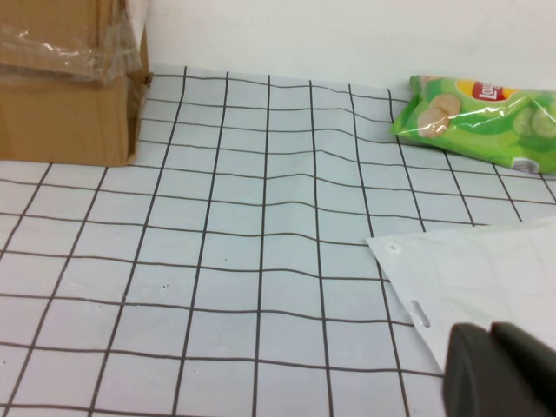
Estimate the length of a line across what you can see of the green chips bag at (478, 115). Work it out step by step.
Real size ~ 7.3 cm
Endpoints: (472, 157), (483, 82)
Size in the image = sqrt((483 - 472)**2 + (157 - 82)**2) = 76 px
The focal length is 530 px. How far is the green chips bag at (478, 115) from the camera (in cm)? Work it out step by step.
Distance = focal length * real size / size in the image = 530 * 7.3 / 76 = 50.9 cm
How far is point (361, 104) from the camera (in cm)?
56.1
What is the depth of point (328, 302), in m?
0.365
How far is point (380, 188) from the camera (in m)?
0.467
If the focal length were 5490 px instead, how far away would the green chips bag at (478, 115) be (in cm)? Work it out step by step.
Distance = focal length * real size / size in the image = 5490 * 7.3 / 76 = 527.3 cm
